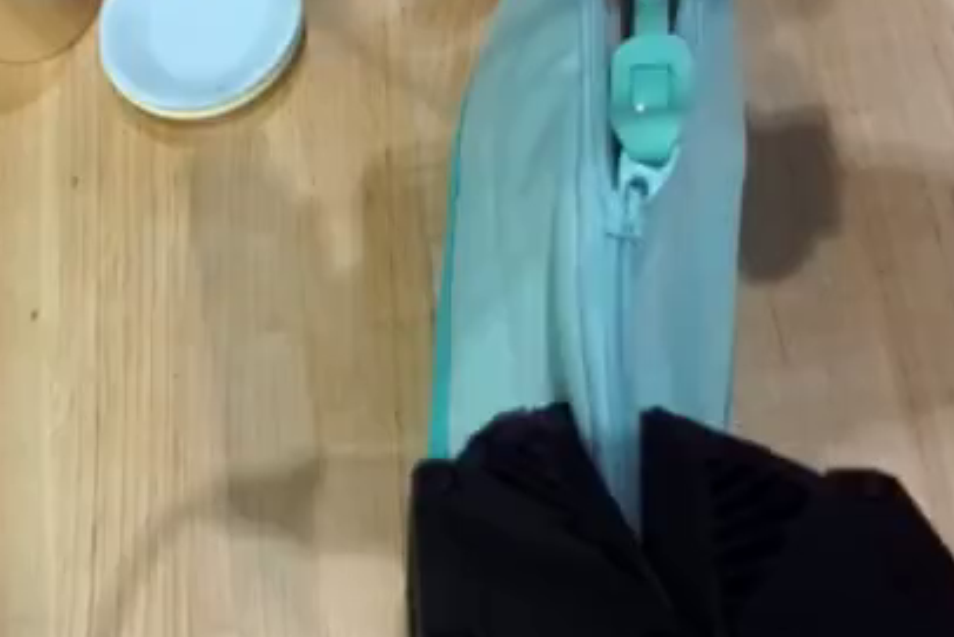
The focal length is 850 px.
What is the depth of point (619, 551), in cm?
14.5
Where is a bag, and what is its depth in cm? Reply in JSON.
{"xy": [588, 264], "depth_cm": 18.5}
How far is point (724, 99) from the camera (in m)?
0.201
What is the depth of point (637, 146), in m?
0.183
